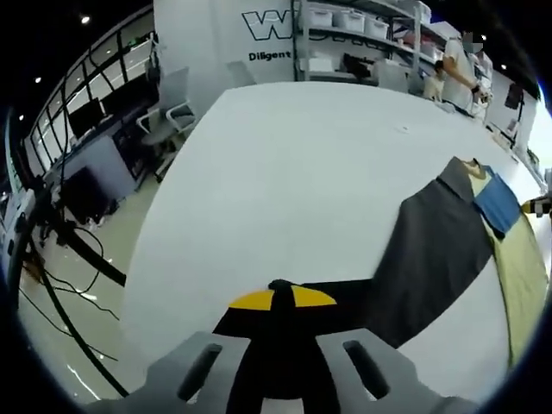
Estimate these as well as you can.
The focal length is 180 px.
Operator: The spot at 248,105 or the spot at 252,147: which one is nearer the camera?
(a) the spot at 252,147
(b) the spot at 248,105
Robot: a
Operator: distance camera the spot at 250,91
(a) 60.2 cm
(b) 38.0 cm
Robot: a
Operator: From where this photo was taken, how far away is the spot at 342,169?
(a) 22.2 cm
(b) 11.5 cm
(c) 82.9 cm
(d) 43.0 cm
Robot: a
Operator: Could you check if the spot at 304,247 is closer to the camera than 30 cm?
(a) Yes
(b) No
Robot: a
